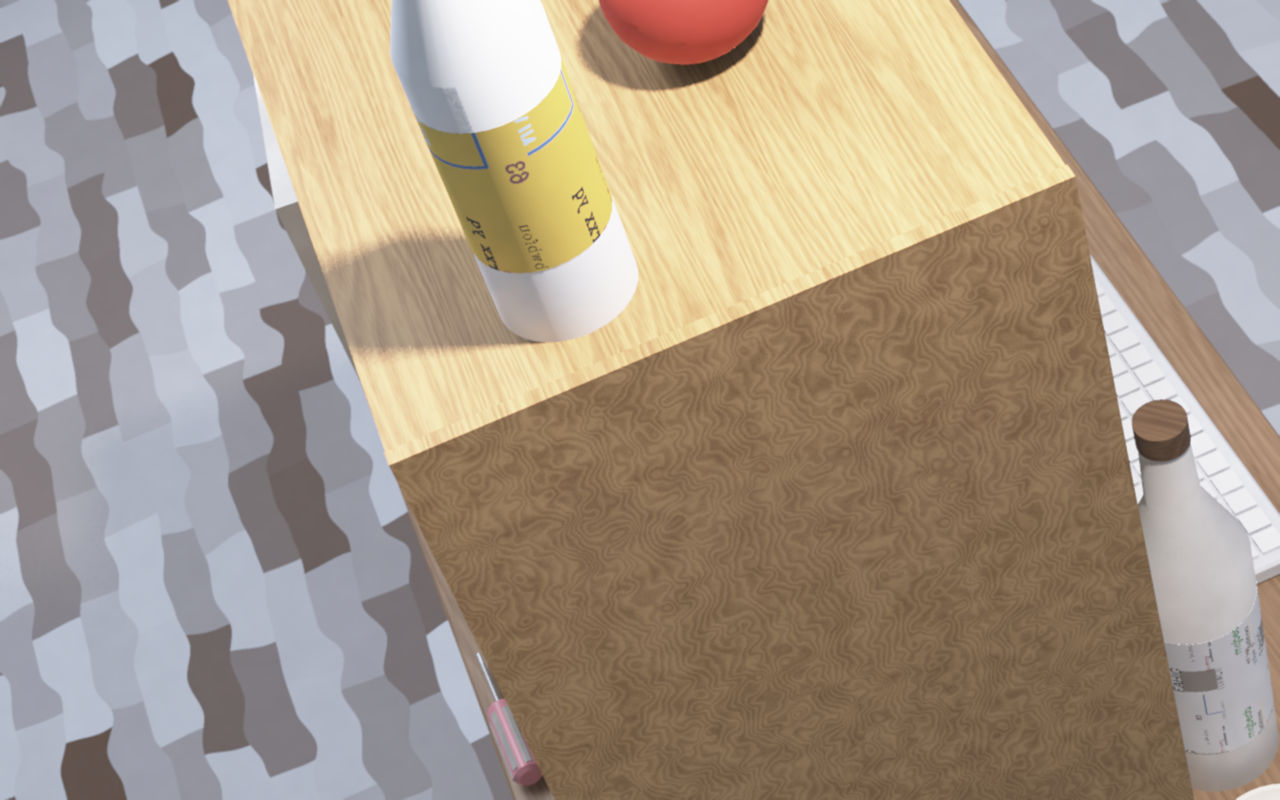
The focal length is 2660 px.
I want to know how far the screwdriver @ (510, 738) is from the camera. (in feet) 5.8 ft.
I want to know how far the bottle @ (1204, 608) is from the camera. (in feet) 4.9 ft.
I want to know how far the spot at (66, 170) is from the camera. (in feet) 12.8 ft.
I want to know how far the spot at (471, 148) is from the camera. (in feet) 3.3 ft.
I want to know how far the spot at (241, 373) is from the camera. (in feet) 11.5 ft.
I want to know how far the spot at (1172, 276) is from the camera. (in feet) 10.5 ft.
